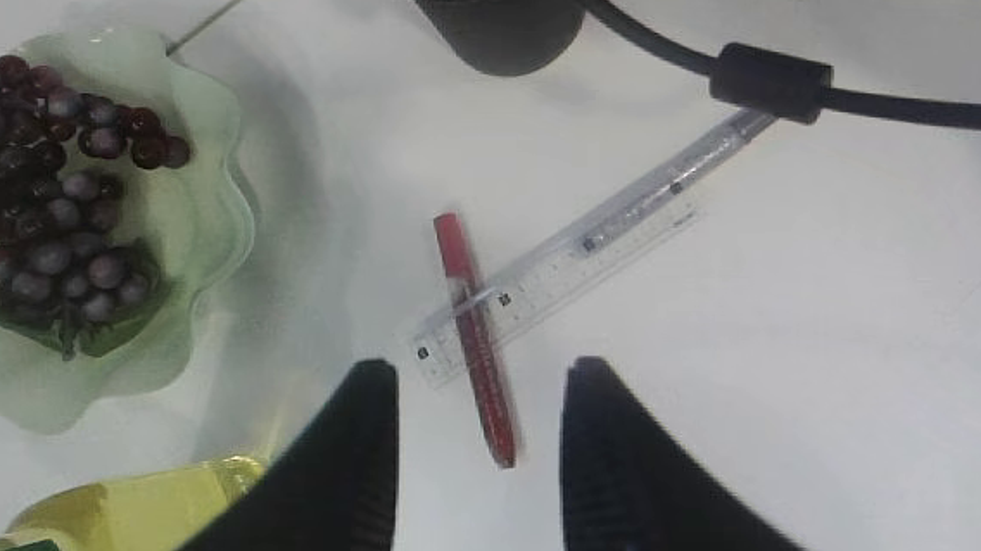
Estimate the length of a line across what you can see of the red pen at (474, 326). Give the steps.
True span ≈ 13.0 cm
Edges: (445, 212), (511, 466)
Span in pixels = √((511 - 445)² + (466 - 212)²) = 262 px
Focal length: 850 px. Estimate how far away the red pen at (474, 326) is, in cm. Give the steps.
Depth = focal length × true span / span in pixels = 850 × 13.0 / 262 = 42.2 cm
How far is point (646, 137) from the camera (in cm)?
43.2
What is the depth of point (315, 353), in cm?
45.9
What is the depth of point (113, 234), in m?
0.49
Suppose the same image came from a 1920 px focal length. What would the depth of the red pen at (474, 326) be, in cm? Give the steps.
Depth = focal length × true span / span in pixels = 1920 × 13.0 / 262 = 95.3 cm
